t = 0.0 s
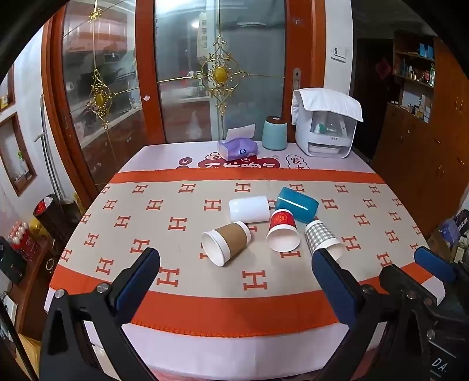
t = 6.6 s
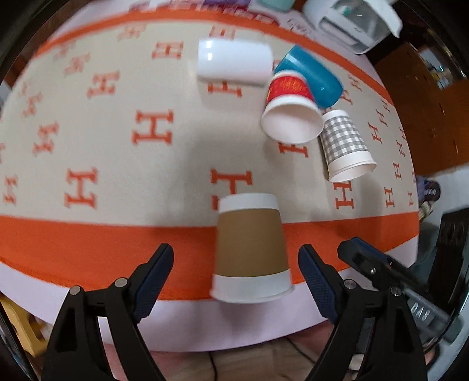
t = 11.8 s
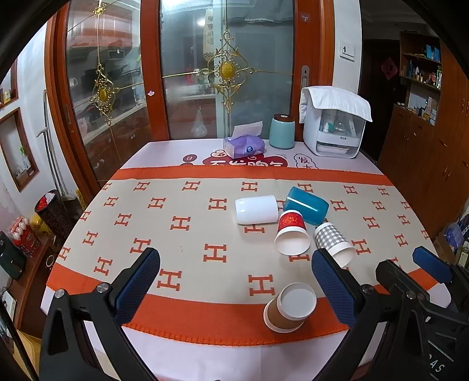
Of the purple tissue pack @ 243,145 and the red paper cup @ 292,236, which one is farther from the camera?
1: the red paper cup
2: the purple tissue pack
2
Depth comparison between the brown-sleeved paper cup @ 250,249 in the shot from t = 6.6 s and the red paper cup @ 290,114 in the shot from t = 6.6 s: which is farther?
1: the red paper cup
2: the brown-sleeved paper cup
1
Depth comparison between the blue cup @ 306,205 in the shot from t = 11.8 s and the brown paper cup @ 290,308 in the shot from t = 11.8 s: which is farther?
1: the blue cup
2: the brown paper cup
1
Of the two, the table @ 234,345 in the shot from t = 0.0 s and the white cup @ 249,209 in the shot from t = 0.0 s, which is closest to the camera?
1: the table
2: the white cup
1
